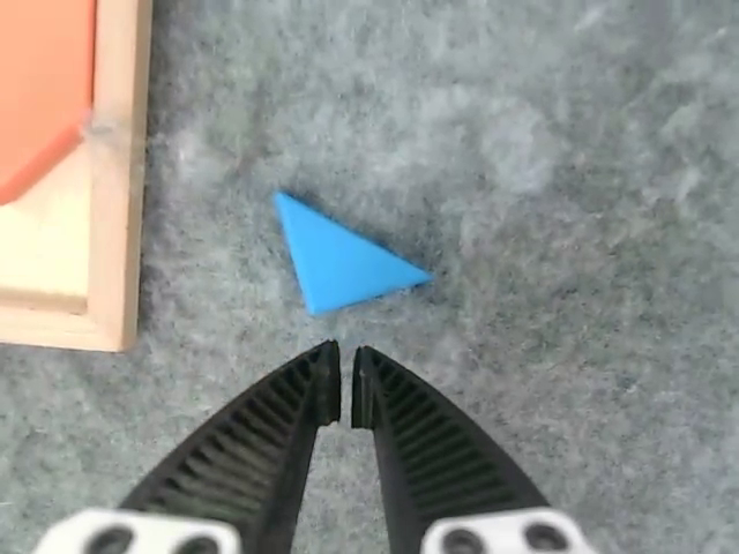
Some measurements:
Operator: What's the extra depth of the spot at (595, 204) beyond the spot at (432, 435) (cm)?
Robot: Approximately 4.8 cm
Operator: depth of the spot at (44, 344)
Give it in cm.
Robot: Approximately 13.6 cm
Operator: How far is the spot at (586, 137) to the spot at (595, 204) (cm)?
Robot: Approximately 1.9 cm
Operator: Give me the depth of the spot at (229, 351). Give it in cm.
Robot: Approximately 14.8 cm
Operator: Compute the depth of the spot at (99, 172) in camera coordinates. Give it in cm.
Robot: Approximately 13.4 cm
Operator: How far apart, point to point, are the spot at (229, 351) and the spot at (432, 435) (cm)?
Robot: Approximately 7.4 cm
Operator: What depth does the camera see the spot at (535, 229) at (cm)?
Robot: Approximately 14.6 cm
